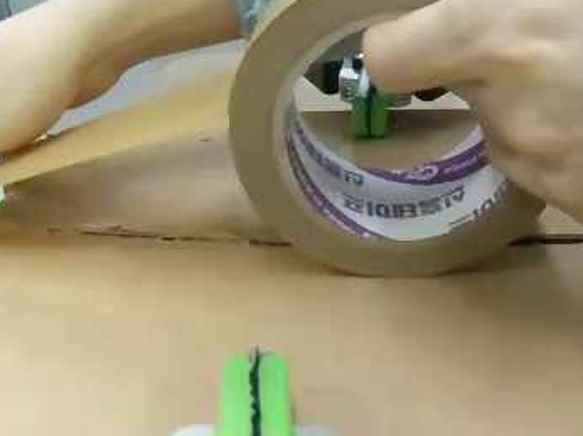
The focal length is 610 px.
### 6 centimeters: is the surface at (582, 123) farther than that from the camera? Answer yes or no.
yes

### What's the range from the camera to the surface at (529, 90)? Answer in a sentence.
It's roughly 13.9 centimeters from the lens.

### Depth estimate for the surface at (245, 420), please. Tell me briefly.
Close to 12.2 centimeters.

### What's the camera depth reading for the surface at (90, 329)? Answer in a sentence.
It's roughly 19.7 centimeters from the lens.

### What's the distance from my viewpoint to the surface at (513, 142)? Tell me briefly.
About 15.1 centimeters from the camera.

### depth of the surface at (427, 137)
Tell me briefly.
Roughly 29.0 centimeters.

